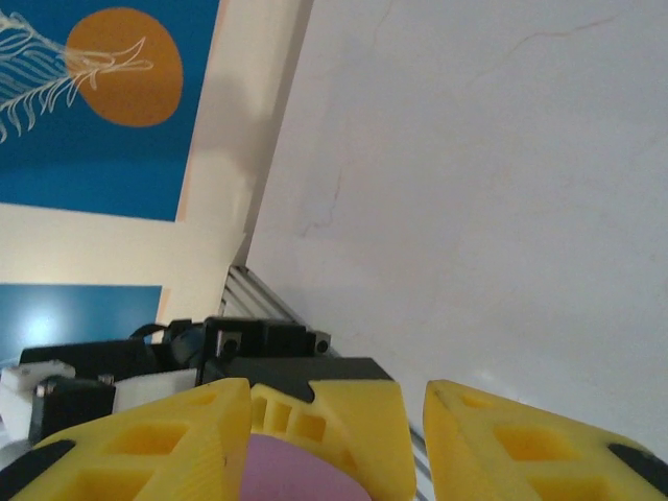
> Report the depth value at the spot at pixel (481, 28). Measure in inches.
Approximately 16.6 in.
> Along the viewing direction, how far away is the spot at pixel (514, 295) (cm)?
Approximately 37.6 cm.
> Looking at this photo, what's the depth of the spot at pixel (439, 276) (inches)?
Approximately 17.3 in.
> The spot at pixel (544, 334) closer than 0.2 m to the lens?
No.
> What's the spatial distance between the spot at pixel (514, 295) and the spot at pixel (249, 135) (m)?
Approximately 0.549 m.
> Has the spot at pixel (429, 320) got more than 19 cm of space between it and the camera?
Yes.
